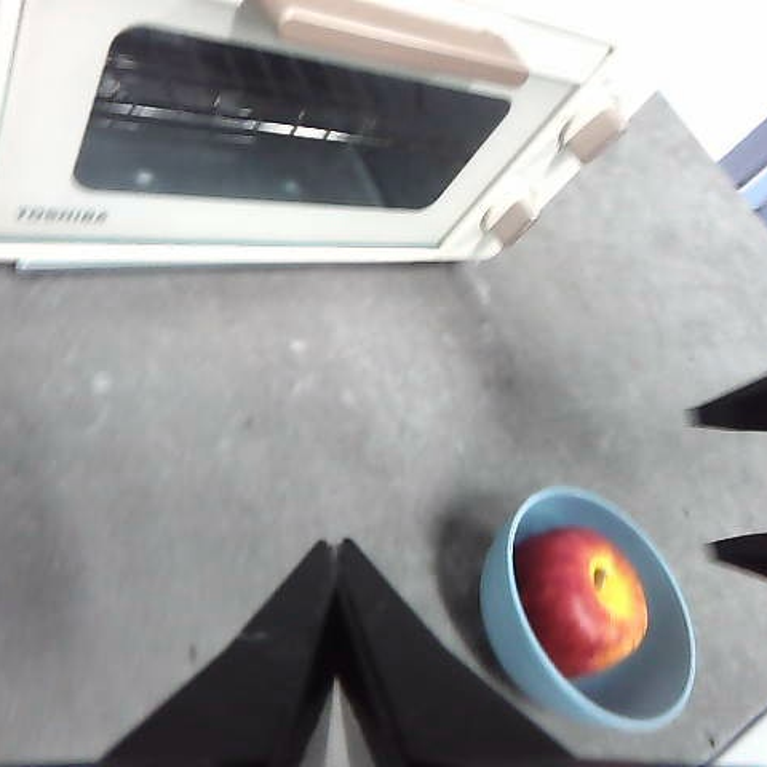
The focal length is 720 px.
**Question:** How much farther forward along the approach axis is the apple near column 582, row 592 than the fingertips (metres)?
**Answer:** approx. 0.196 metres

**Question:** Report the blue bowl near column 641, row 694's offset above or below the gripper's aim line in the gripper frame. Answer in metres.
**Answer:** down 0.204 metres

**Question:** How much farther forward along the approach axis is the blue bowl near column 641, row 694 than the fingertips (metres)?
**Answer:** approx. 0.185 metres

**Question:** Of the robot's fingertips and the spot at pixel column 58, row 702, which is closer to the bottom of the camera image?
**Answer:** the spot at pixel column 58, row 702

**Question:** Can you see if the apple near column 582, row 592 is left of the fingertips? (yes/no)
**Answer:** no

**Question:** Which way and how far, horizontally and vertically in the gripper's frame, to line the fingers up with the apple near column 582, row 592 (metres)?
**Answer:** right 0.120 metres / down 0.151 metres

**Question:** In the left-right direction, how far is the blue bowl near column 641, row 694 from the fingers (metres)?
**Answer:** right 0.153 metres

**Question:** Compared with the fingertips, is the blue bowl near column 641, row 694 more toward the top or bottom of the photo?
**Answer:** bottom

